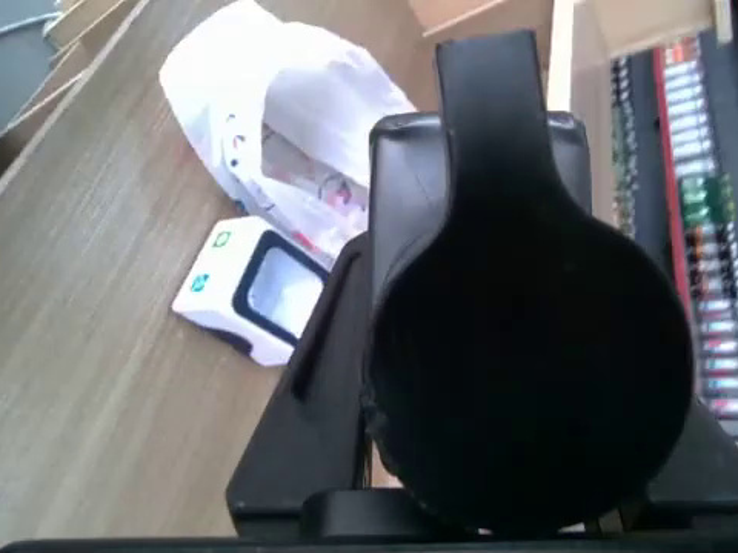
From the lens, the pack @ column 243, row 77 is about 410 mm away.
The spot at column 220, row 263 has a depth from the camera of 417 mm.
Looking at the spot at column 114, row 148 and the spot at column 414, row 63, what sits nearer the lens is the spot at column 114, row 148.
The distance from the pack @ column 243, row 77 to the spot at column 237, row 351 is 235 mm.
Between the spot at column 292, row 158 and the spot at column 114, row 148, the distance is 191 mm.
